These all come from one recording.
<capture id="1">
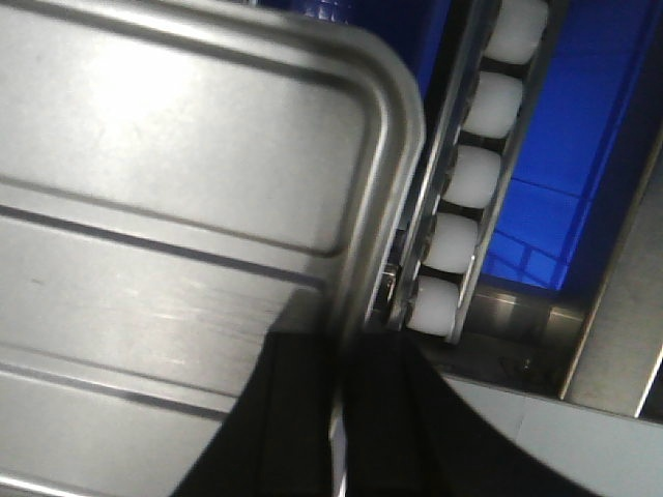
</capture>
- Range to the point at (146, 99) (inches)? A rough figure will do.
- 4 in
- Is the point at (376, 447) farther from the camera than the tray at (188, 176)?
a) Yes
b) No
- b
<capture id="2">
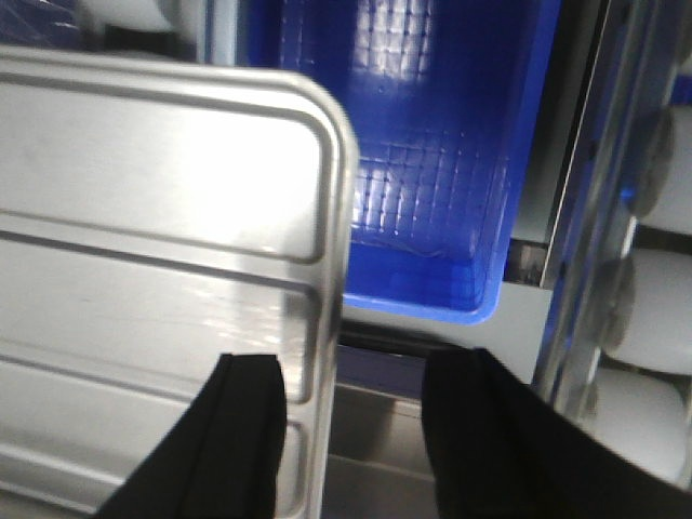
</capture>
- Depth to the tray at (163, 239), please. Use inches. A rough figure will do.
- 5 in
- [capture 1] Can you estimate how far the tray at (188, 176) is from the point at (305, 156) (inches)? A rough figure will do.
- 1 in
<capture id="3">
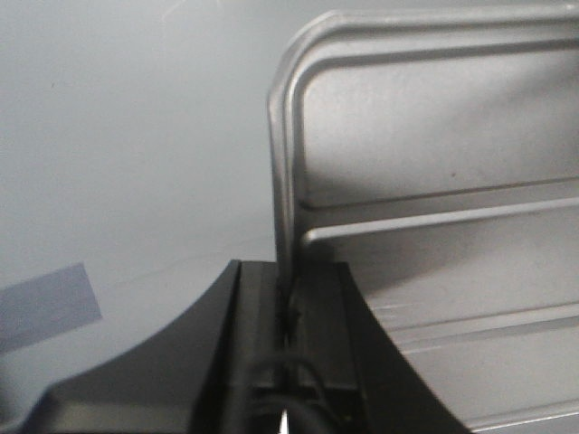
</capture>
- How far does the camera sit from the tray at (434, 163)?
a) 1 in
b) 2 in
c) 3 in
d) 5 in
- d
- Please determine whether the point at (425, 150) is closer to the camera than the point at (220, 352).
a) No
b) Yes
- a
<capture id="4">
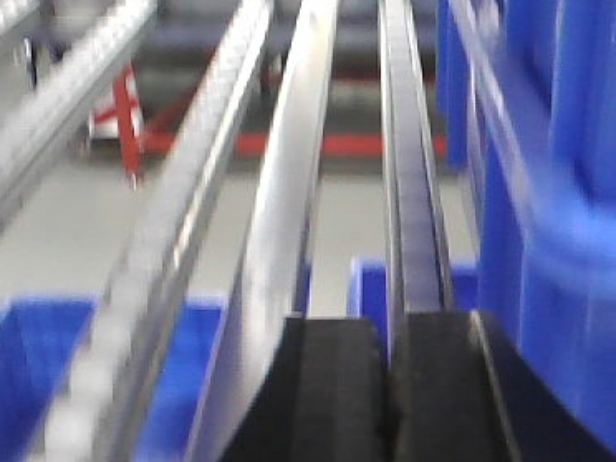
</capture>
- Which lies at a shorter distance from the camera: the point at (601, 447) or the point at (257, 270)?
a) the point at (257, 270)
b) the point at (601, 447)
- b
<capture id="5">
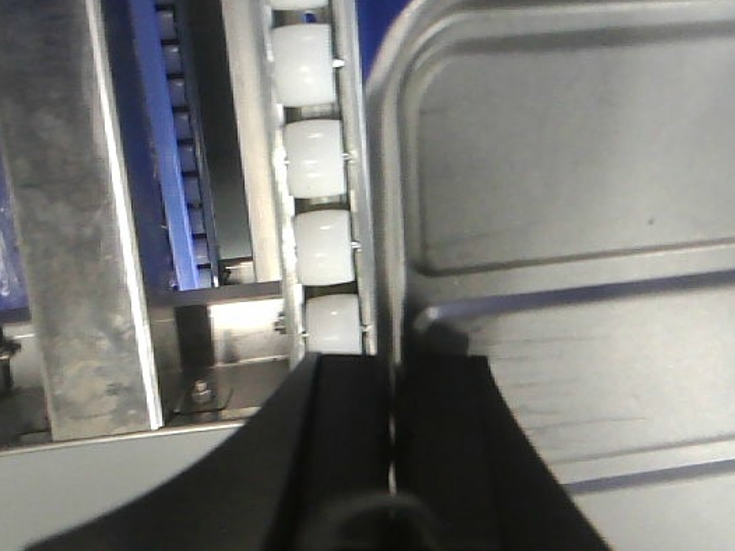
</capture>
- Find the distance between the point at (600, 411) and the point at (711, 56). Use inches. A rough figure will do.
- 3 in
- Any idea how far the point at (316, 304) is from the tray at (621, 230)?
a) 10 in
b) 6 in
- b
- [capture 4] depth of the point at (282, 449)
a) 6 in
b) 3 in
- b
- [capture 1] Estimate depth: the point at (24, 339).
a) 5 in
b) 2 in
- a
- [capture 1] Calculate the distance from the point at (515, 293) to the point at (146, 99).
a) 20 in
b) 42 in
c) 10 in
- c
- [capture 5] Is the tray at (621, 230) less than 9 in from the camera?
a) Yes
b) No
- a
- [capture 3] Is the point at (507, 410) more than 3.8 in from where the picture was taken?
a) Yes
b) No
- a
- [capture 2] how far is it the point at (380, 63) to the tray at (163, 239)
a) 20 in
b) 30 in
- a
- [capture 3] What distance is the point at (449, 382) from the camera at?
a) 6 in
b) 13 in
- a
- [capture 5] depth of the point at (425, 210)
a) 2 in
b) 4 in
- b
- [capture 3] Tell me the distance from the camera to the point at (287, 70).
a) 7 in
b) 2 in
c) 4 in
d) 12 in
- c
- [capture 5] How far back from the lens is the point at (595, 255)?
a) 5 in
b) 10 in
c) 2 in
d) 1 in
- a
